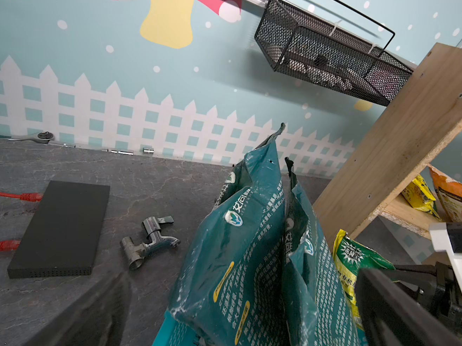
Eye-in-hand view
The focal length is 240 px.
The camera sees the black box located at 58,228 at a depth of 38.2 centimeters.
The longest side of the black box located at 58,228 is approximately 15.8 centimeters.
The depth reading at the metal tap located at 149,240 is 44.1 centimeters.
